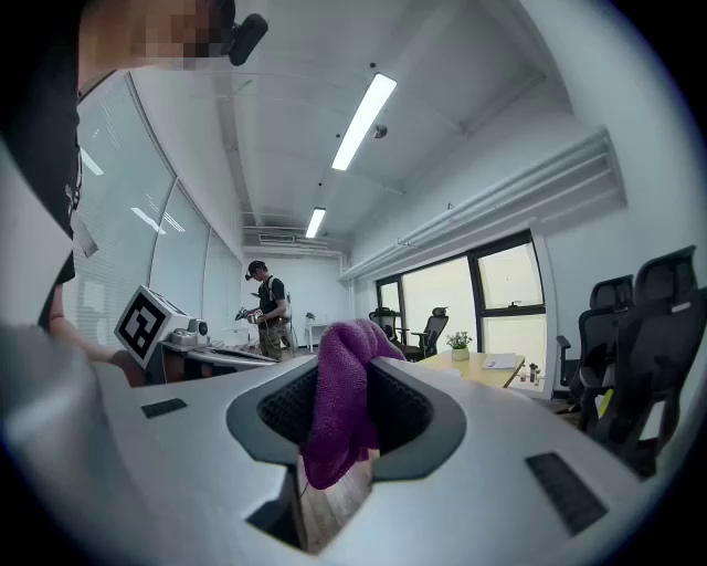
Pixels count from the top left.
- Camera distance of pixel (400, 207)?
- 290.5 centimetres
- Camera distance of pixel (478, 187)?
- 153.2 centimetres
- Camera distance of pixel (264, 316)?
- 162.1 centimetres
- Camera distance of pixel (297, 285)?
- 464.5 centimetres
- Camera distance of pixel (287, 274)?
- 461.5 centimetres
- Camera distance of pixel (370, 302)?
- 426.4 centimetres
